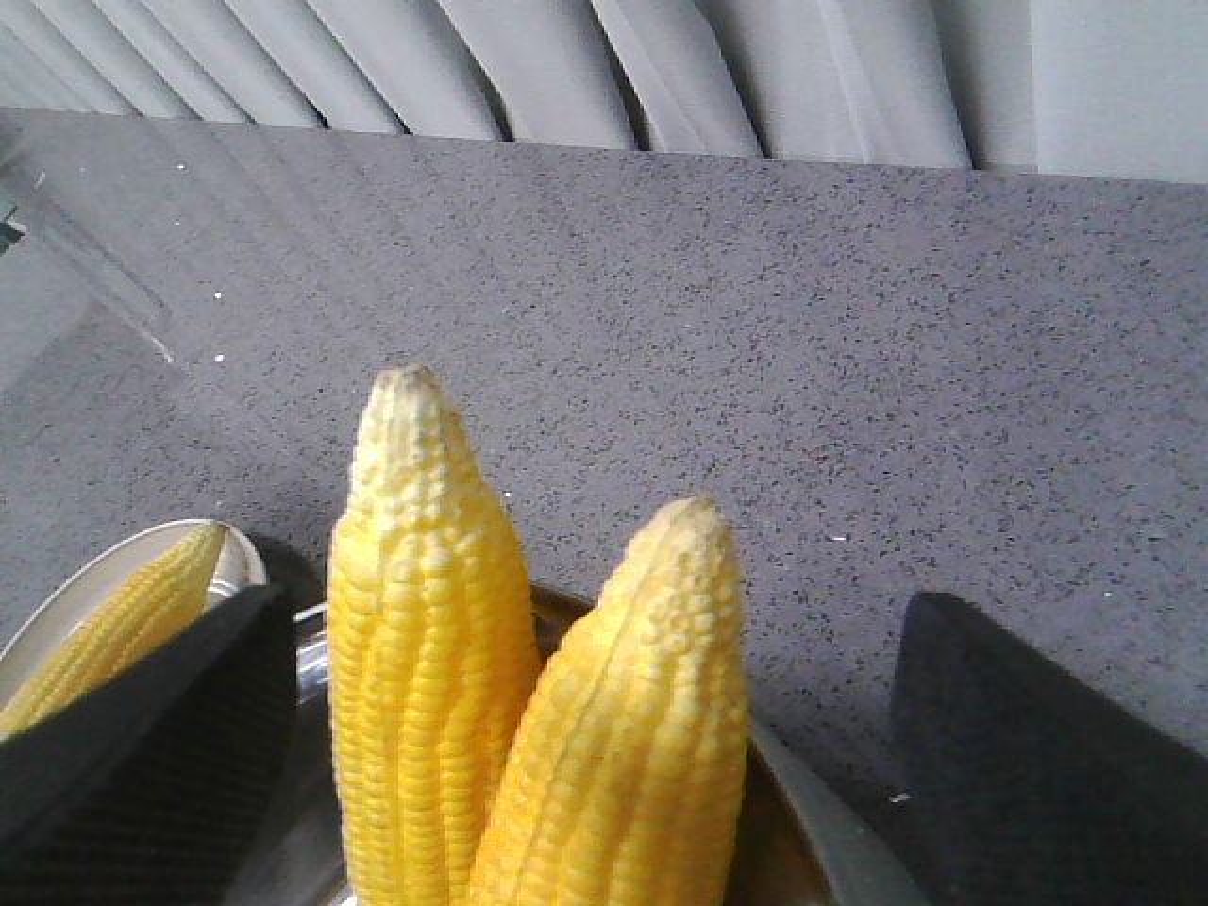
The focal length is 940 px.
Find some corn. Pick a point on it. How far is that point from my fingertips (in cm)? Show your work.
Where the fingertips would meet: at (604, 661), depth ≈ 12.0 cm
Corn: at (614, 812), depth ≈ 15.6 cm
Forward = object depth - fingertip depth = 15.6 - 12.0 = 3.6 cm
Right of the fingertips ≈ 0.2 cm
Down from the fingertips ≈ 3.4 cm
Straight-line distance = sqrt(forward^2 + right^2 + down^2) = sqrt(3.6^2 + 0.2^2 + 3.4^2) = 5.0 cm
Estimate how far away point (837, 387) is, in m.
0.41
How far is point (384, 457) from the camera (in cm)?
17.8
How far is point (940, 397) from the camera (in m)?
0.38
